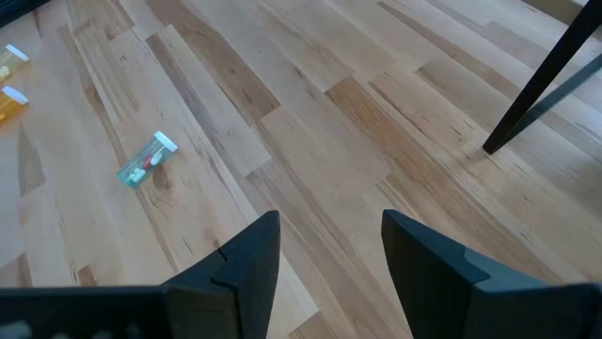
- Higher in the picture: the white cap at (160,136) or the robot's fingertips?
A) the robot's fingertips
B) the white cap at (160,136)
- B
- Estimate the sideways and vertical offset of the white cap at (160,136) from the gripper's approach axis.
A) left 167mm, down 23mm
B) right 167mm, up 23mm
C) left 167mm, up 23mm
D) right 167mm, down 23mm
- A
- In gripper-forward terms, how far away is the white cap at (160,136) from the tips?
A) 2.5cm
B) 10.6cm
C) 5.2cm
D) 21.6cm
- D
